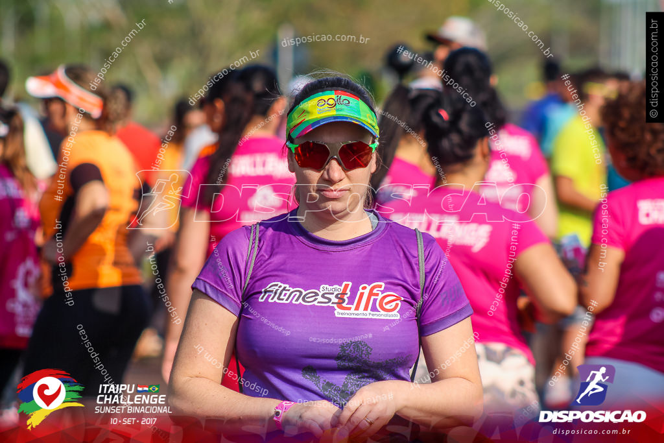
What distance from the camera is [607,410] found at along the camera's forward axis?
5.91m

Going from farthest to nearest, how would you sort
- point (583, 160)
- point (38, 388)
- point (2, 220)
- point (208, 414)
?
1. point (583, 160)
2. point (2, 220)
3. point (38, 388)
4. point (208, 414)

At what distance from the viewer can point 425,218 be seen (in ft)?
19.3

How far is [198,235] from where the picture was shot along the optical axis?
23.2ft

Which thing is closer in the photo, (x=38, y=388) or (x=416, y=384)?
(x=416, y=384)

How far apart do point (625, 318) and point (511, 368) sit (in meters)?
0.73

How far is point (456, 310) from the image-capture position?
422 cm

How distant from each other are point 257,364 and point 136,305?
353 centimetres

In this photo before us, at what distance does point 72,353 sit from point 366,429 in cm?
329

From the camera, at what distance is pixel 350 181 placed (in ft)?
14.3

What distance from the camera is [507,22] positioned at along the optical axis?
42.9 metres

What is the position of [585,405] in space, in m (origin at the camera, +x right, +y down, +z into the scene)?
(1.06, 0.77, 5.96)

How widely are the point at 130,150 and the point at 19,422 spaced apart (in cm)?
809

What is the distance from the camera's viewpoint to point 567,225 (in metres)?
10.4

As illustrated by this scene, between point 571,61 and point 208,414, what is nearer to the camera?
point 208,414

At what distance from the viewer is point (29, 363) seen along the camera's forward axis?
6727 millimetres

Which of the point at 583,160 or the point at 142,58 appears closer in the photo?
the point at 583,160

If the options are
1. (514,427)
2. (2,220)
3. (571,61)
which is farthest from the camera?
(571,61)

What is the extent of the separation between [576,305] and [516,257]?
487 mm

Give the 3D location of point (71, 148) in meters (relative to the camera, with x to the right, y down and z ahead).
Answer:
(-1.31, -0.37, 7.15)

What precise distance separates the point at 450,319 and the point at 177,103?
11945 mm

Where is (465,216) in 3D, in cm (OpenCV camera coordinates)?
(53, -2, 570)

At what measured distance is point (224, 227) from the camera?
704 cm
